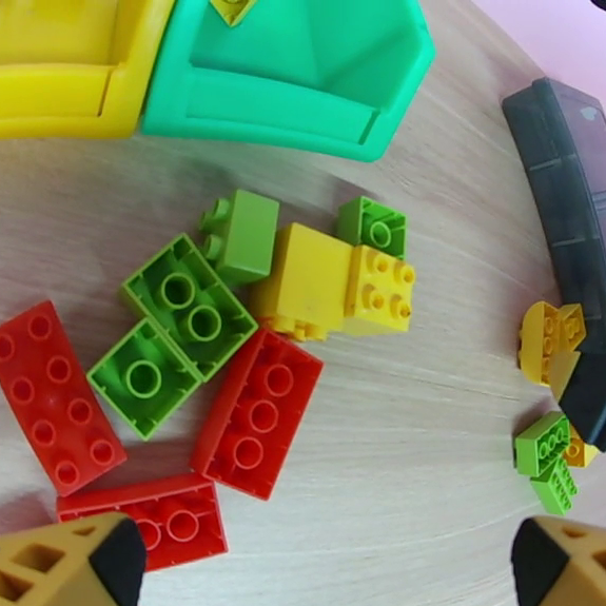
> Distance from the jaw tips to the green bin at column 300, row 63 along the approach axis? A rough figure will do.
21 cm
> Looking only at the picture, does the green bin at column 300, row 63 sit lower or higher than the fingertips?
higher
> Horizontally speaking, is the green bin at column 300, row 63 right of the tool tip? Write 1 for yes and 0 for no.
0
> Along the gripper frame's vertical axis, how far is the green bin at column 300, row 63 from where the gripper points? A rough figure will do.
up 12 cm
